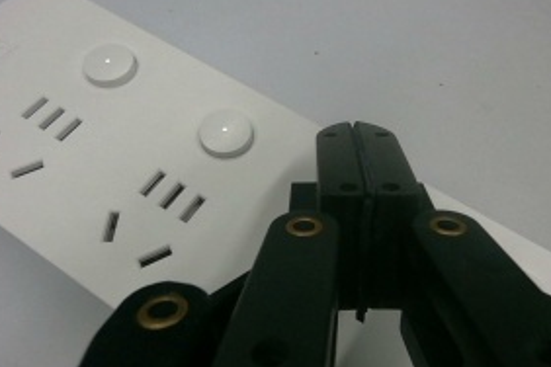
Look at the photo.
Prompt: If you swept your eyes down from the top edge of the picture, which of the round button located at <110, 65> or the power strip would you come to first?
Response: the round button

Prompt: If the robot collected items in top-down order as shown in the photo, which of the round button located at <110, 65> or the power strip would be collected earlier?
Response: the round button

